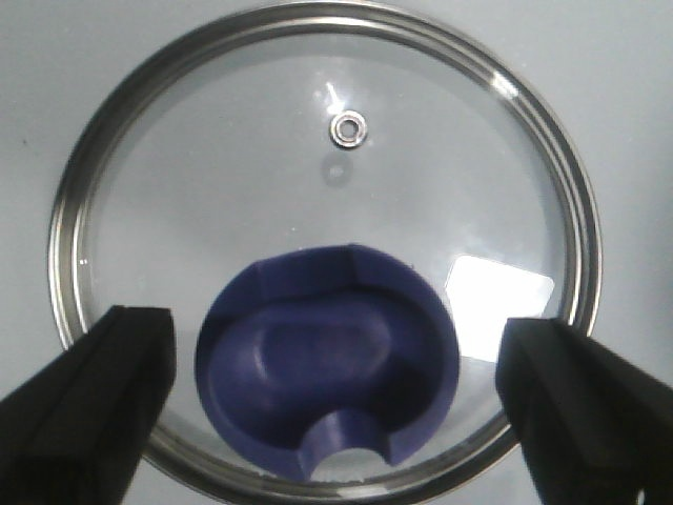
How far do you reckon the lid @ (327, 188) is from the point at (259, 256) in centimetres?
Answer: 3.2 cm.
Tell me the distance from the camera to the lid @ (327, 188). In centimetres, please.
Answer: 16.7 cm.
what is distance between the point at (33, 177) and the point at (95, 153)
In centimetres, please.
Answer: 2.3 cm.
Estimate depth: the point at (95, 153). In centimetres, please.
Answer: 16.0 cm.
